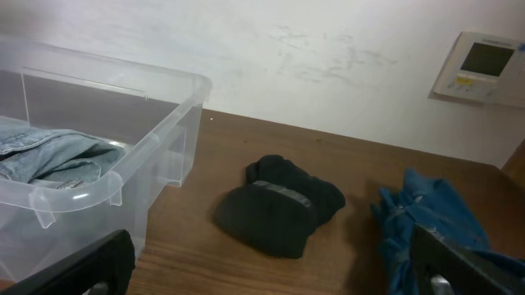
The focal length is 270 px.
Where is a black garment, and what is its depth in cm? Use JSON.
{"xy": [263, 215], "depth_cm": 29.8}
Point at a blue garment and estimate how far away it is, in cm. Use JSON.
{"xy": [59, 158], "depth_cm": 33.4}
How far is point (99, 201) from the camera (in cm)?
15.2
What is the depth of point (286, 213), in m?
0.298
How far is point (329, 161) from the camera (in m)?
0.518
